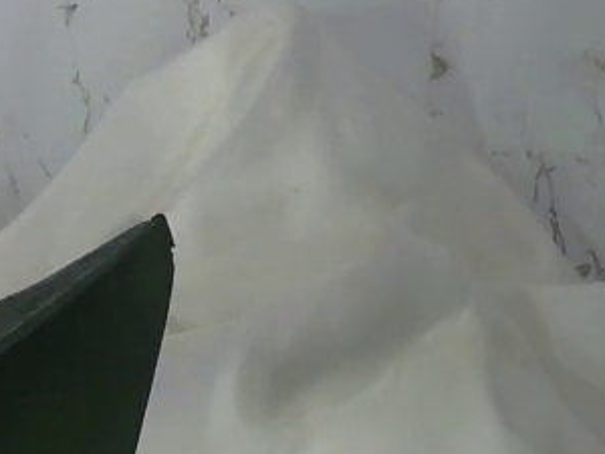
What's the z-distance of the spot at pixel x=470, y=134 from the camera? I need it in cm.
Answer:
22.5 cm
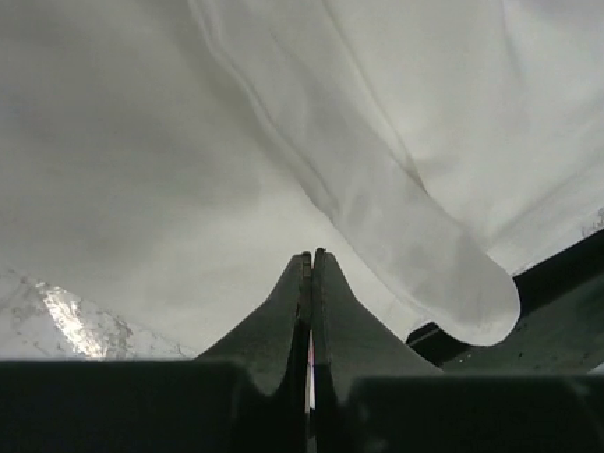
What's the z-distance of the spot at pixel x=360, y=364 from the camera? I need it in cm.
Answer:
7.6 cm
